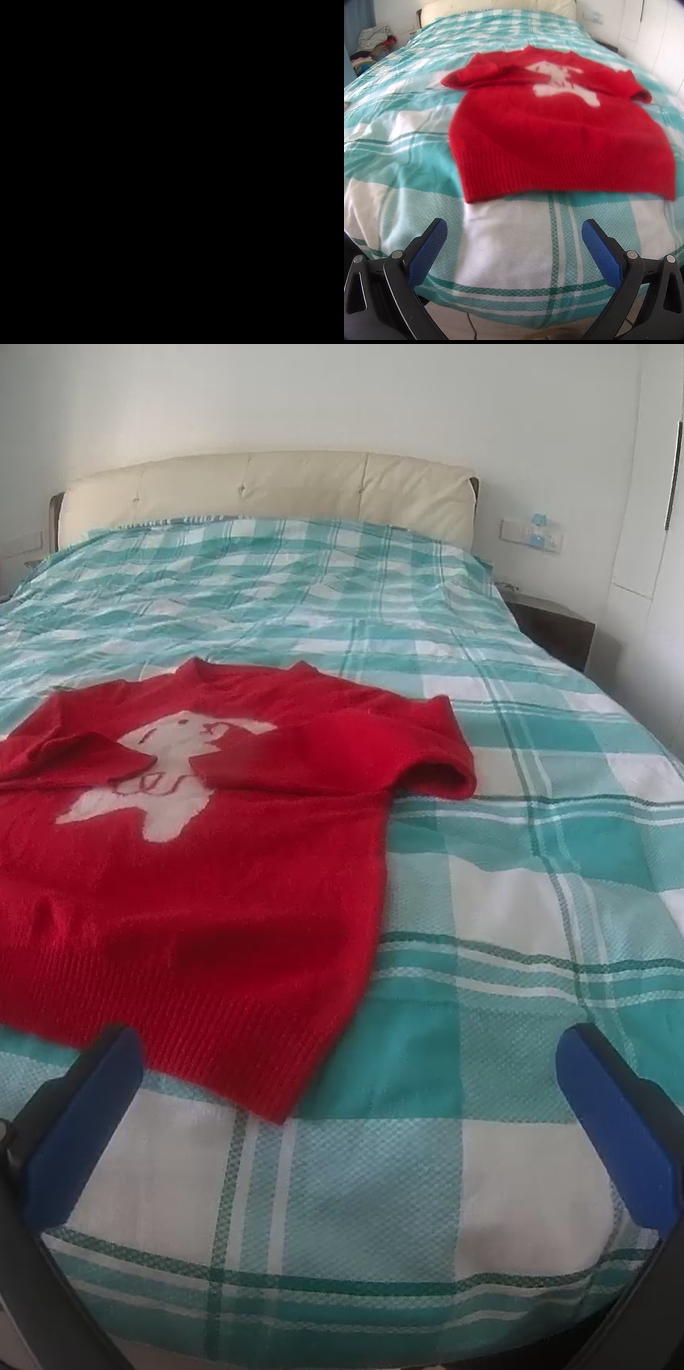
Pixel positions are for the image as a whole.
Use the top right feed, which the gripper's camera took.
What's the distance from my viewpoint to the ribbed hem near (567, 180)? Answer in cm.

14.0

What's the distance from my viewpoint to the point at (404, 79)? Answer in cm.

31.7

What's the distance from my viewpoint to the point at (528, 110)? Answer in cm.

20.0

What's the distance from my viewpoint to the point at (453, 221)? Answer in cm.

12.1

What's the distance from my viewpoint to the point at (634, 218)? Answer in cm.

12.2

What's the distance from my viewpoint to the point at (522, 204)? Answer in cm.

13.1

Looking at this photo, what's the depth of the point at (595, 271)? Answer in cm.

9.8

